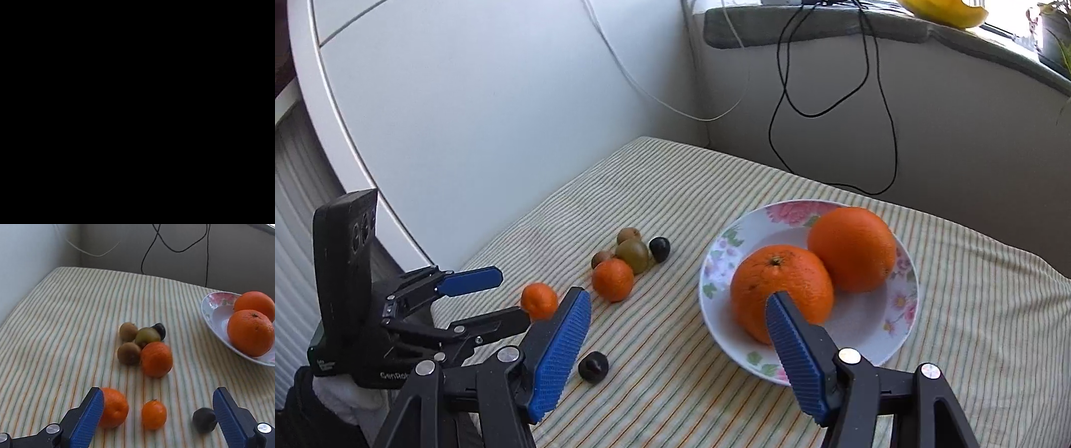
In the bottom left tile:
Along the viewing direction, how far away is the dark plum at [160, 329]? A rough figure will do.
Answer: 26 cm.
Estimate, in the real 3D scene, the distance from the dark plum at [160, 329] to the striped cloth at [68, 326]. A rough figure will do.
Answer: 13 cm.
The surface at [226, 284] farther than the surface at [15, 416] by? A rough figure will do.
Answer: 44 cm.
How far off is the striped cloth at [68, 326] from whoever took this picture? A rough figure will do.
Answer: 26 cm.
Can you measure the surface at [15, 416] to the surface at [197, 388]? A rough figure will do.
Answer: 20 cm.
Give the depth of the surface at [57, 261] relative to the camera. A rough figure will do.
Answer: 42 cm.
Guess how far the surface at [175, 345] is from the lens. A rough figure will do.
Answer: 26 cm.
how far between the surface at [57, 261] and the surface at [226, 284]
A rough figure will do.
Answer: 54 cm.
